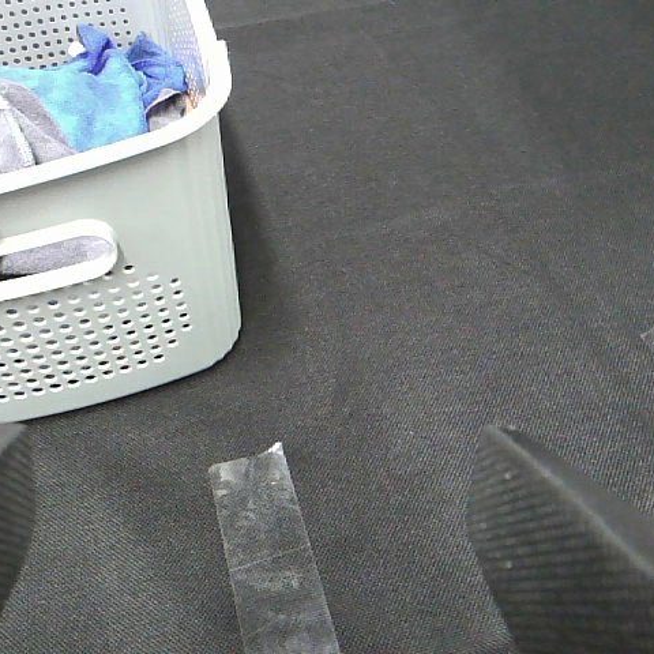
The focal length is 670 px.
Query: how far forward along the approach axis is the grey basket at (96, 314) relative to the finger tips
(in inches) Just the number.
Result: 8.6
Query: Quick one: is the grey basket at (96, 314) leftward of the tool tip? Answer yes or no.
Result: yes
